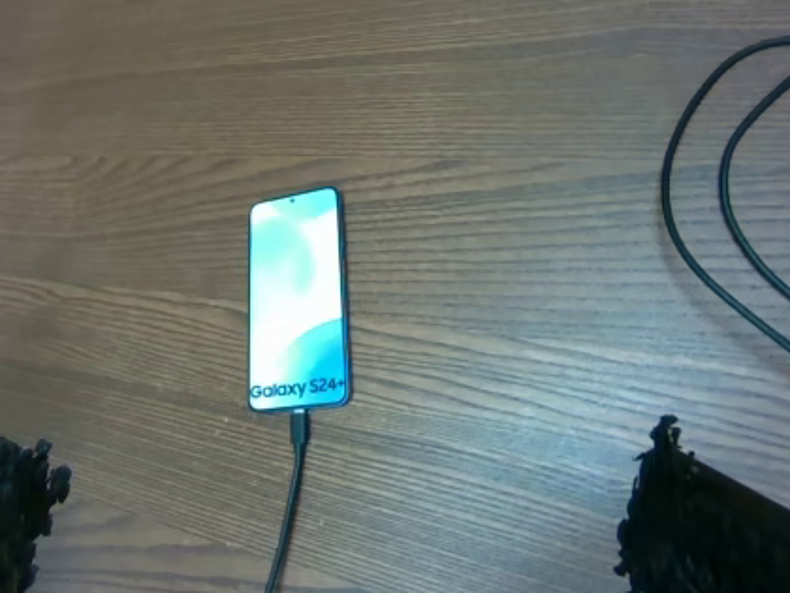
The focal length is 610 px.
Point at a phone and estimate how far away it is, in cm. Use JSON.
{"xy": [300, 360], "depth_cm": 41.9}
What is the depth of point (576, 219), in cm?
38.8
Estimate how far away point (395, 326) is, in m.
0.41
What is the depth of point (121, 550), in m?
0.43
